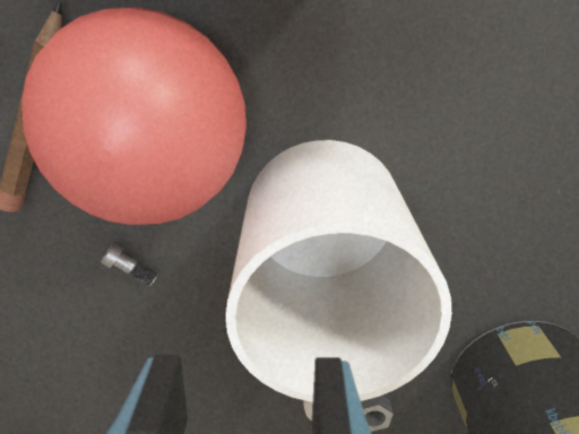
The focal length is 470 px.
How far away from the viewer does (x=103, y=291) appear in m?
0.244

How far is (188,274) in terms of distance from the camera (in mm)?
240

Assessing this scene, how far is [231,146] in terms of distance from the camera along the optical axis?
0.510ft

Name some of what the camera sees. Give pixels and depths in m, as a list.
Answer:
- pencil [18, 146]: 0.199 m
- bolt [128, 263]: 0.226 m
- nut [380, 416]: 0.278 m
- mug [334, 275]: 0.235 m
- ball [134, 115]: 0.132 m

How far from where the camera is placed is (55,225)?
22.7cm

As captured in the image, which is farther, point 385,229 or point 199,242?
point 199,242

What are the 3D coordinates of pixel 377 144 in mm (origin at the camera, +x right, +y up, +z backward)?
(39, 32, -209)

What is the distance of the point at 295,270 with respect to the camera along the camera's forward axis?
0.234 m

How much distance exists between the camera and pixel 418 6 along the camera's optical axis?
0.184 metres

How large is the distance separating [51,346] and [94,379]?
0.031 metres

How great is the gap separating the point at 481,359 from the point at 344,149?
5.25 inches

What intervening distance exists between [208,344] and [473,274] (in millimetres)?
145

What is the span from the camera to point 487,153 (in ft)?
0.690

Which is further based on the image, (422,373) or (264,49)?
(422,373)

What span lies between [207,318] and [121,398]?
3.20 inches

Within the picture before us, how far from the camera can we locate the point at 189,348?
262 mm

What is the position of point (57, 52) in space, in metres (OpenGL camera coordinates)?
(-0.067, 0.047, -0.136)

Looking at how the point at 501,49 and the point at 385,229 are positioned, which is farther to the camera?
the point at 501,49
